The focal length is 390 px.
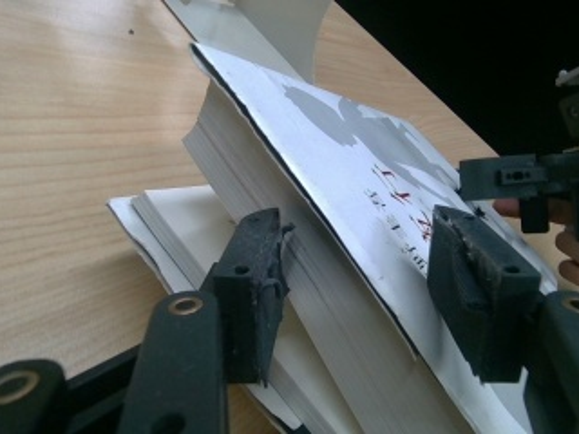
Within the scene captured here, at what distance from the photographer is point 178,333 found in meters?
0.064

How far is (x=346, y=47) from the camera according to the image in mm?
479

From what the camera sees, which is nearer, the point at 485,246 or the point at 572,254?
the point at 485,246

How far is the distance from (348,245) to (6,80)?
19.2 cm

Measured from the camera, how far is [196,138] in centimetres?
14.8

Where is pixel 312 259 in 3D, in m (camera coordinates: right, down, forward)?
(0.007, 0.013, 0.116)

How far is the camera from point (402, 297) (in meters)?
0.098

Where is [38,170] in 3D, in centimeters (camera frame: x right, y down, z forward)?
(-10.4, -1.9, 17.0)

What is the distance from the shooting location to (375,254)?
0.109m

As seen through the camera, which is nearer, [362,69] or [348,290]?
[348,290]

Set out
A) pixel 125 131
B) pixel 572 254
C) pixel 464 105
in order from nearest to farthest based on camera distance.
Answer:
pixel 125 131 → pixel 572 254 → pixel 464 105

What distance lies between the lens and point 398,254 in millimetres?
126

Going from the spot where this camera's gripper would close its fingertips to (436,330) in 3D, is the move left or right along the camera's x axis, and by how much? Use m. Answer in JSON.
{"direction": "right", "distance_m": 0.021}

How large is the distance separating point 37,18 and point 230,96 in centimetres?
19.4

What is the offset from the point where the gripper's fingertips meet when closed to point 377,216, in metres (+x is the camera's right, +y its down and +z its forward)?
(0.015, -0.008, 0.029)

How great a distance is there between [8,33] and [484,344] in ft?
0.869

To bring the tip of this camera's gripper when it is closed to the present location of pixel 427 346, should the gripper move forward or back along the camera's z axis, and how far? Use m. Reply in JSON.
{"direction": "back", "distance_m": 0.022}

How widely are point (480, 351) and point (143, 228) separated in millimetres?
106

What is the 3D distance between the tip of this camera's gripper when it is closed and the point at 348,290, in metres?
0.014

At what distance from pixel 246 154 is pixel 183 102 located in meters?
0.138

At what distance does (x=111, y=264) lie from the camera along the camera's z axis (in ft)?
0.511

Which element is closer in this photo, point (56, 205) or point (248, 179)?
point (248, 179)

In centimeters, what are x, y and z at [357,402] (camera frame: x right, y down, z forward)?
(1.8, 5.0, 10.4)

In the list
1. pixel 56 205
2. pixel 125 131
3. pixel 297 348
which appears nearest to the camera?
pixel 297 348

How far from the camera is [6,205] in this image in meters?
0.153

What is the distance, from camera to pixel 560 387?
0.060m

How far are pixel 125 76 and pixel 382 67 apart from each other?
354 millimetres
